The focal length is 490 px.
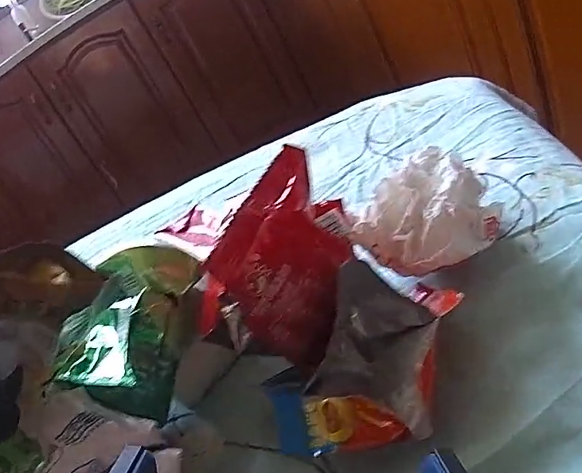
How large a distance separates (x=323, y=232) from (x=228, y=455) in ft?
0.314

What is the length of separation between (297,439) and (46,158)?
1.433 metres

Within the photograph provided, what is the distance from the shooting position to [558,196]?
212 millimetres

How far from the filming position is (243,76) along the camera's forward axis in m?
1.492

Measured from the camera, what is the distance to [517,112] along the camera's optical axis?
0.975 feet

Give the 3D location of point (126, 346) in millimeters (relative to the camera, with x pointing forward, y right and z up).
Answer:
(180, -64, -41)

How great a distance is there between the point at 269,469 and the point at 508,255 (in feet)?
0.440

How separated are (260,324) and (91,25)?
4.641 ft

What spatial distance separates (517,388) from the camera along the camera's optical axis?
14.9 cm

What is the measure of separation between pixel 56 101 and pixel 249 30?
2.031 feet

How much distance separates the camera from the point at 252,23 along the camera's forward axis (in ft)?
4.729

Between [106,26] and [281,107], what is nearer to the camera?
[106,26]

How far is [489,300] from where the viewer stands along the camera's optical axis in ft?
0.610

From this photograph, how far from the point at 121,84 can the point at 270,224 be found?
1.377 meters

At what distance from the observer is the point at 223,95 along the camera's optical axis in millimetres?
1492

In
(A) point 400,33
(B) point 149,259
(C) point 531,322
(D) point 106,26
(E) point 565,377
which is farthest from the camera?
(D) point 106,26

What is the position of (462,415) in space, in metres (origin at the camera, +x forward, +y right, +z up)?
(0.150, 0.058, -0.058)

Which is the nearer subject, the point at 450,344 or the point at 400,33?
the point at 450,344

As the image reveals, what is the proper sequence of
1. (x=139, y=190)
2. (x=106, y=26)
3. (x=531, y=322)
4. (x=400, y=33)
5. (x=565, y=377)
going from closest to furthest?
(x=565, y=377) → (x=531, y=322) → (x=400, y=33) → (x=106, y=26) → (x=139, y=190)

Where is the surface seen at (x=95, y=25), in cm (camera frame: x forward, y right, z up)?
(127.1, -56.0, 64.4)

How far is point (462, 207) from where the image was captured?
0.185 metres

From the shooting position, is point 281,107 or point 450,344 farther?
point 281,107

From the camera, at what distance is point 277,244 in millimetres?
162
